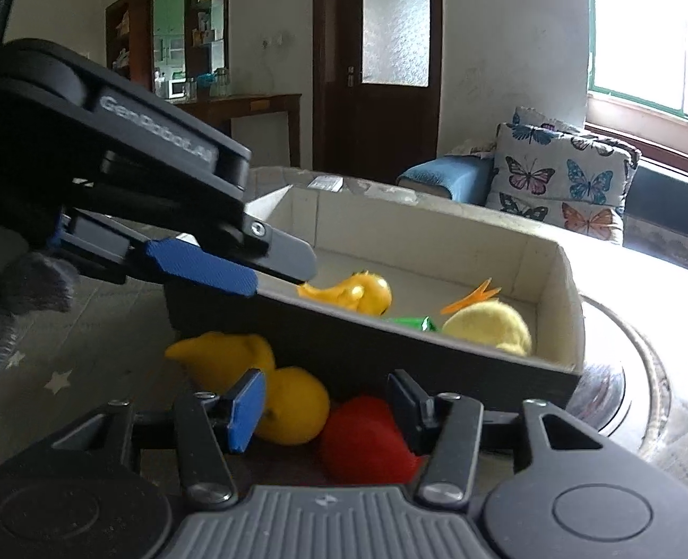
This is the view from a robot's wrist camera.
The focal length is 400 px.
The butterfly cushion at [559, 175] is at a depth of 138.7cm.
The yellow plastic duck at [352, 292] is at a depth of 28.4cm.
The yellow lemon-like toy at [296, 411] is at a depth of 18.8cm.
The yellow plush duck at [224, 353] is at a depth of 21.2cm.
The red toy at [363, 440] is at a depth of 18.7cm.
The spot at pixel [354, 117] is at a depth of 245.8cm.
